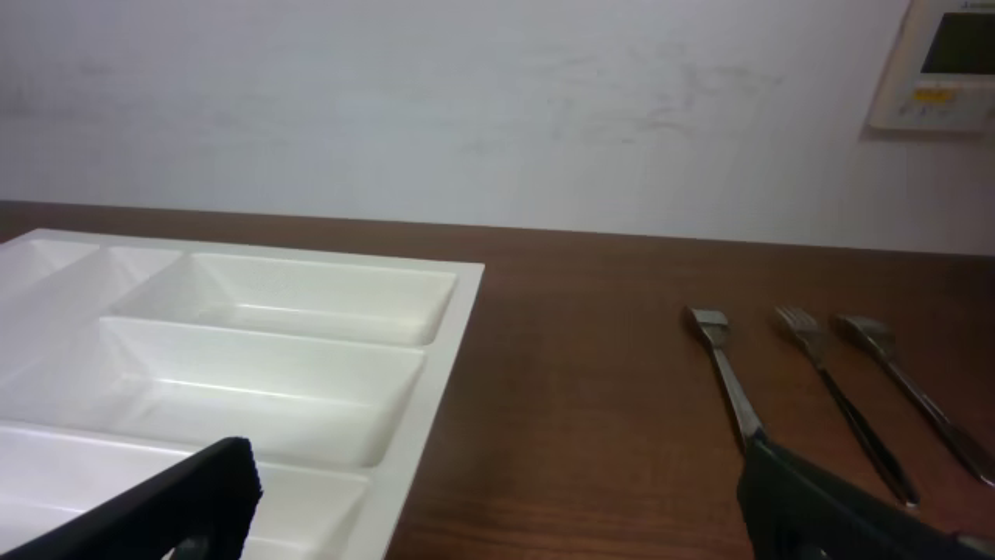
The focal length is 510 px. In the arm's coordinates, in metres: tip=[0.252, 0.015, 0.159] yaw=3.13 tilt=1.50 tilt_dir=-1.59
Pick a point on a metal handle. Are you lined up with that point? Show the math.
Metal handle: pixel (890, 469)
Where the gripper would land, going straight down: below the picture
Gap right in the picture ~ 0.246 m
Gap up in the picture ~ 0.147 m
Picture right, in the arm's axes = (cos(yaw), sin(yaw)) = (cos(3.13), sin(3.13)) = (-1.000, 0.012)
Picture up, in the arm's axes = (-sin(yaw), cos(yaw)) = (-0.012, -1.000)
Move = gap right * picture right + gap up * picture up = 0.246 * (-1.000, 0.012) + 0.147 * (-0.012, -1.000) = (-0.248, -0.144) m
Goal = tip + move = (0.252, 0.015) + (-0.248, -0.144) = (0.004, -0.129) m
Length of the move = sqrt((-0.248)**2 + (-0.144)**2) = 0.287 m
Lined up (within 0.02 m)? 0.287 >= 0.02, so no
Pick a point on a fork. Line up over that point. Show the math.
Fork: pixel (806, 332)
Where the gripper would land, going straight down: below the picture
Gap right in the picture ~ 0.267 m
Gap up in the picture ~ 0.284 m
Picture right, in the arm's axes = (cos(yaw), sin(yaw)) = (cos(3.13), sin(3.13)) = (-1.000, 0.012)
Picture up, in the arm's axes = (-sin(yaw), cos(yaw)) = (-0.012, -1.000)
Move = gap right * picture right + gap up * picture up = 0.267 * (-1.000, 0.012) + 0.284 * (-0.012, -1.000) = (-0.270, -0.281) m
Goal = tip + move = (0.252, 0.015) + (-0.270, -0.281) = (-0.018, -0.266) m
Length of the move = sqrt((-0.270)**2 + (-0.281)**2) = 0.390 m
Already lined up (within 0.02 m)? 0.390 >= 0.02, so no
